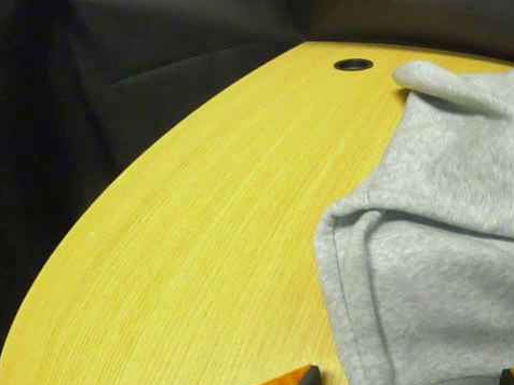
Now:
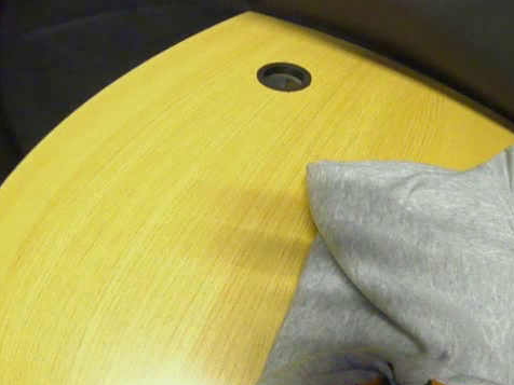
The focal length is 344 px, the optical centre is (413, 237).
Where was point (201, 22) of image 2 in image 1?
[272, 53]
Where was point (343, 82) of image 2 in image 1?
[396, 60]
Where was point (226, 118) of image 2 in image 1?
[326, 84]
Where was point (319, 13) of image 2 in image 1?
[364, 24]
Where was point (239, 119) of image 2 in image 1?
[335, 83]
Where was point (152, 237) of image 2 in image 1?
[294, 130]
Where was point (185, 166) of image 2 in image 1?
[307, 103]
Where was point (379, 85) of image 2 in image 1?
[424, 60]
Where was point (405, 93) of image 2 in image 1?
[444, 61]
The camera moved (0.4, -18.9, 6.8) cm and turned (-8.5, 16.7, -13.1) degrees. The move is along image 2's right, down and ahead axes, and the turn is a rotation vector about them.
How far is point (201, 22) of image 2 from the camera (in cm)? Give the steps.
In image 1: (272, 53)
Lens distortion: too large to triangulate
Estimated depth ≈ 27.8 cm
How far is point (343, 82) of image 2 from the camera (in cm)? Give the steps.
In image 1: (396, 60)
Lens distortion: too large to triangulate
Estimated depth ≈ 32.6 cm
